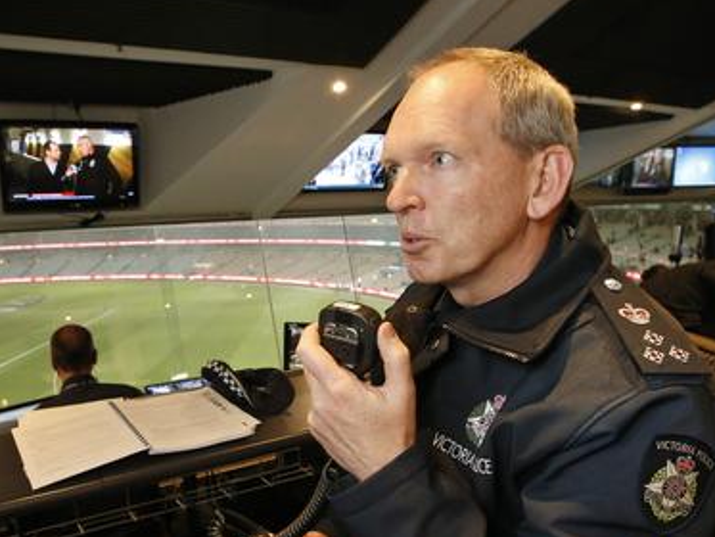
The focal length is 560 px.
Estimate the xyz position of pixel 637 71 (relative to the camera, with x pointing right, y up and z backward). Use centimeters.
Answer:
(228, 162, -511)

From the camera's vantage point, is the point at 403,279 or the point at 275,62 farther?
the point at 403,279

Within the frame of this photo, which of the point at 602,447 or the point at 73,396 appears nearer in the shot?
the point at 602,447

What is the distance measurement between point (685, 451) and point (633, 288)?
30 centimetres

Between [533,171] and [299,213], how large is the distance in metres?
5.36

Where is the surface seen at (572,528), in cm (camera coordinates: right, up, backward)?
(27, -34, -74)

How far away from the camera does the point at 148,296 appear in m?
4.61

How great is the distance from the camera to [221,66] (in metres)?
3.70

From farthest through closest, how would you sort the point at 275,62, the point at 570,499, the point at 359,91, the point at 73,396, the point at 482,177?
the point at 359,91 > the point at 275,62 > the point at 73,396 > the point at 482,177 > the point at 570,499

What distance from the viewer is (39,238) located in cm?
437

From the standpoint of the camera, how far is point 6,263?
14.2ft

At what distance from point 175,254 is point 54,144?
4.21 ft

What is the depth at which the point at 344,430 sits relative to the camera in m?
0.80

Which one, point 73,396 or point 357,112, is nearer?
point 73,396

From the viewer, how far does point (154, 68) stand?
3.76m

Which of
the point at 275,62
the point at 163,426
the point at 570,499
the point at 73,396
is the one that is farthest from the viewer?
the point at 275,62

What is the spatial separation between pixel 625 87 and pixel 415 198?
5183mm

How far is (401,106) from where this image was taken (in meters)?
1.02

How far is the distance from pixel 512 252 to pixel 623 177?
23.1 feet

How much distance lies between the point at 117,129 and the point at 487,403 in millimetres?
4460

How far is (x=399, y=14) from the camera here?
11.5 ft

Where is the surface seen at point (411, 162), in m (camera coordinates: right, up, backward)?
(0.08, 0.18, -0.98)

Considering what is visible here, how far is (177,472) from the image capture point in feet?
3.61
